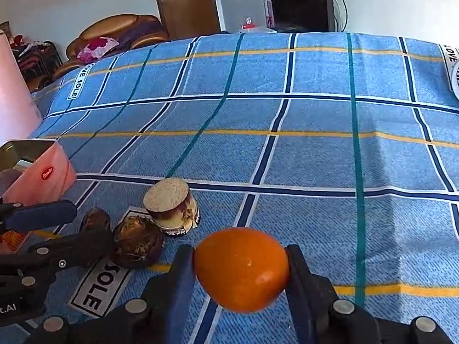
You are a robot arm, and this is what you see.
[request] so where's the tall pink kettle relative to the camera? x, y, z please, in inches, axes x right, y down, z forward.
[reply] [-16.2, -4.9, 14.0]
